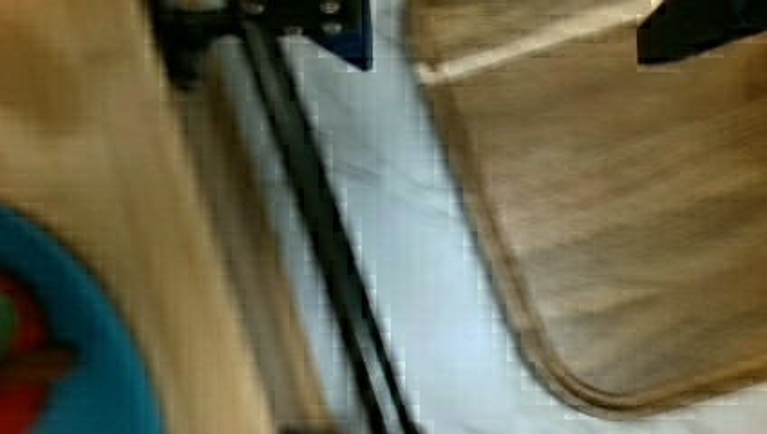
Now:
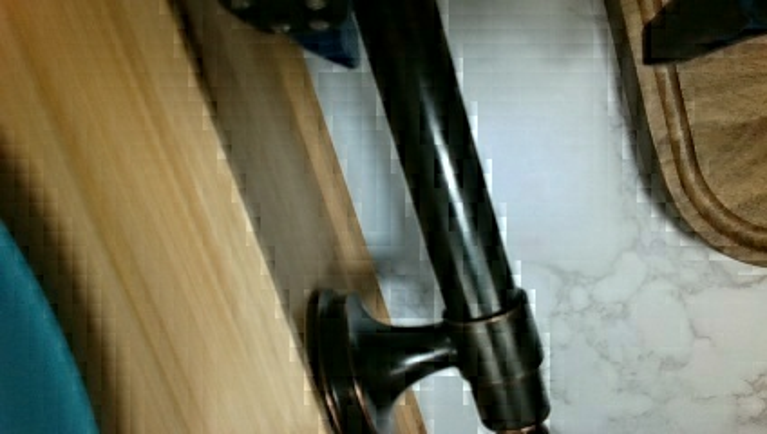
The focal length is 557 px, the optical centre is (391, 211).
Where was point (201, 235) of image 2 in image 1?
[226, 369]
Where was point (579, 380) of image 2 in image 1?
out of view
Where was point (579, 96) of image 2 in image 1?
[472, 300]
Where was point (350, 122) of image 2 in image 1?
[319, 318]
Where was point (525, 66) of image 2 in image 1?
[436, 280]
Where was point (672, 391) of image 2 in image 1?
out of view
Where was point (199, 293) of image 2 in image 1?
[221, 403]
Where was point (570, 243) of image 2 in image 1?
[476, 406]
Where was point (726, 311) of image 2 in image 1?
out of view
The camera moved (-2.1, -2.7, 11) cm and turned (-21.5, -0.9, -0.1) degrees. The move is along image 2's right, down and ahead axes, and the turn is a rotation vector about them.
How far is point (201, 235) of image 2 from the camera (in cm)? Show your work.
Same point in image 1: (226, 369)
Lens distortion: small
Corrected for the turn = (226, 369) rotated by (21.5, 0.9, 0.1) degrees = (241, 155)
Shift in y = 155 - 235 = -80 px
Pixels from centre = 155 - 211 = -56 px
Depth = (focal length · move down - pixels from centre · move ahead) / shift = (557 · (-2.7) - (-56) · 11) / (-80) = (-1503.9 - (-616)) / (-80) = -887.9 / (-80) = 11.1 cm
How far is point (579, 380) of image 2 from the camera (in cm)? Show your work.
Same point in image 1: out of view, so can't triangulate
Estimated depth ≈ 25.3 cm
